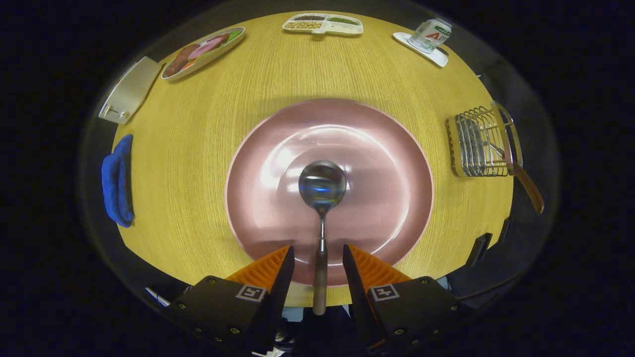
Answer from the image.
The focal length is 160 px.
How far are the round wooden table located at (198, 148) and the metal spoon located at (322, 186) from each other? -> 16.3 centimeters
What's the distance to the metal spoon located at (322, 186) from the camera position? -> 14.2 centimeters
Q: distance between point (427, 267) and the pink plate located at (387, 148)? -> 21.2 centimeters
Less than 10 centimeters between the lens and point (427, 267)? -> nope
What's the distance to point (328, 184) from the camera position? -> 14.2 centimeters
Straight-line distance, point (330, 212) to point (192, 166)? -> 18.0 centimeters
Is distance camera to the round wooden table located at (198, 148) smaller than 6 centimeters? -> nope
